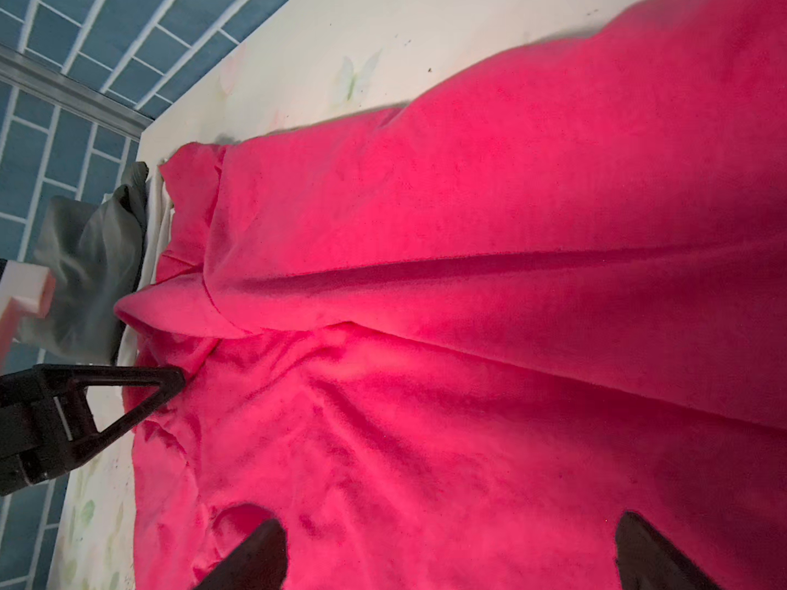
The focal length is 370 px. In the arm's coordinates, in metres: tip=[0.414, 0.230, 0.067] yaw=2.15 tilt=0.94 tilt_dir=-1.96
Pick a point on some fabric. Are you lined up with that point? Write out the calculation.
Fabric: at (558, 297)
Going straight down, the gripper lands at: (519, 502)
Error right in the picture: about 0.022 m
Error up in the picture: about 0.065 m
Picture right, in the arm's axes = (cos(yaw), sin(yaw)) = (cos(2.15), sin(2.15)) = (-0.547, 0.837)
Picture up, in the arm's axes = (-sin(yaw), cos(yaw)) = (-0.837, -0.547)
Move = error right * picture right + error up * picture up = 0.022 * (-0.547, 0.837) + 0.065 * (-0.837, -0.547) = (-0.066, -0.017) m
Target = tip + move = (0.414, 0.230) + (-0.066, -0.017) = (0.348, 0.213) m
Distance to move = sqrt((-0.066)^2 + (-0.017)^2) = 0.068 m
Lined up (within 0.02 m)? 0.068 >= 0.02, so no
